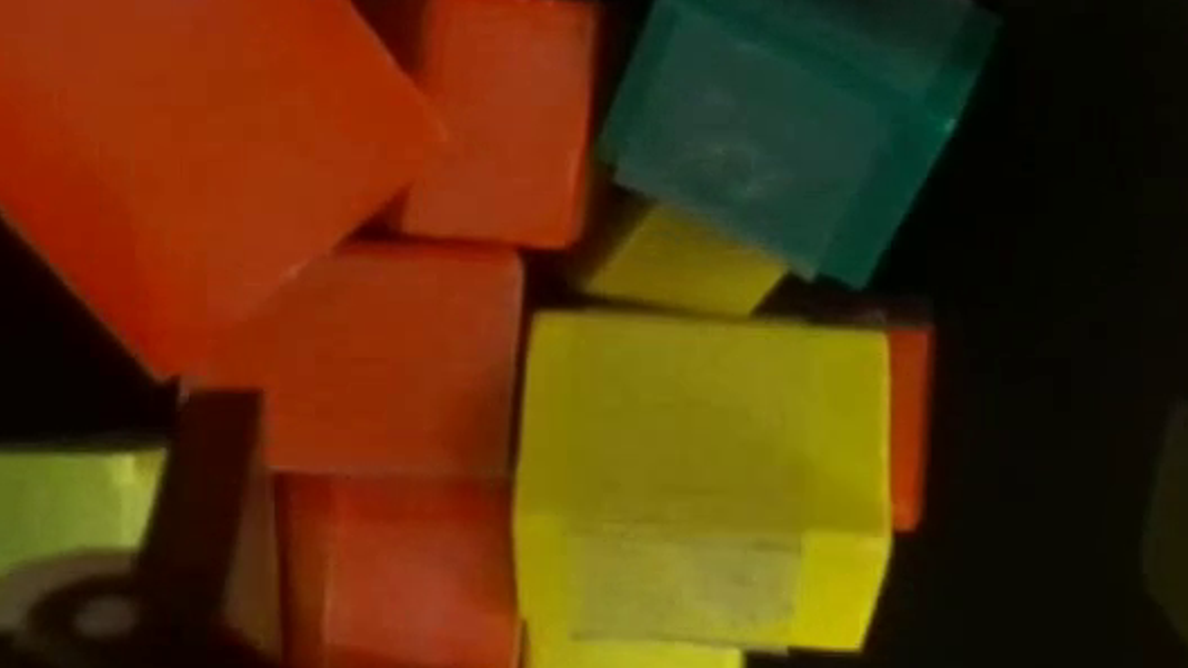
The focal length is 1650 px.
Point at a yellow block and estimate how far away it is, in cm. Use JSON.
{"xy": [705, 439], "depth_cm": 18.6}
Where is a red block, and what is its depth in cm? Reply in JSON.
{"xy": [154, 88], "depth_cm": 16.2}
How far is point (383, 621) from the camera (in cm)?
19.4
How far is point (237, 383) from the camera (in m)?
0.182
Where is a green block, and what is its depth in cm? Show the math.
Position in the image: (795, 113)
Edge pixels: (647, 16), (936, 162)
Size in pixels = sqrt((936 - 647)^2 + (162 - 16)^2) = 324 px
Actual size: about 3.5 cm
Depth = focal length * actual size / size in pixels = 1650 * 3.5 / 324 = 17.8 cm
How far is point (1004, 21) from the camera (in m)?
0.192
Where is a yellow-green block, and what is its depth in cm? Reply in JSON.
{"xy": [23, 516], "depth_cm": 19.1}
